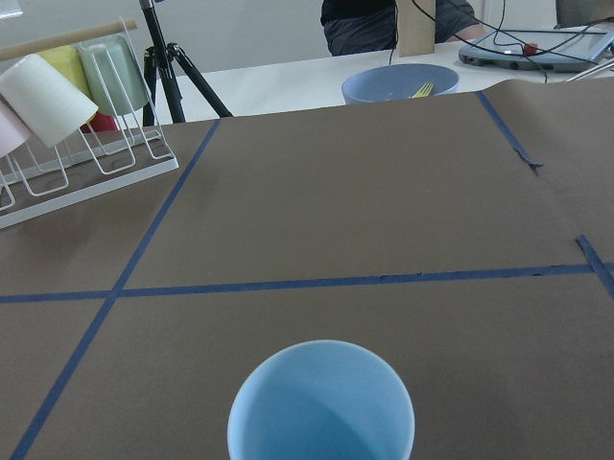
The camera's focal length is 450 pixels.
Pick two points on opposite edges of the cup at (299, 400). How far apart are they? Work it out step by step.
Real size: about 7.4 cm
Edge pixels: (234, 400), (410, 400)
Size in pixels = 410 - 234 = 176 px
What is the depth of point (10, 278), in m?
0.440
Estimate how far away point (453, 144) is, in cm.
53.9
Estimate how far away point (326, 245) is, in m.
0.412
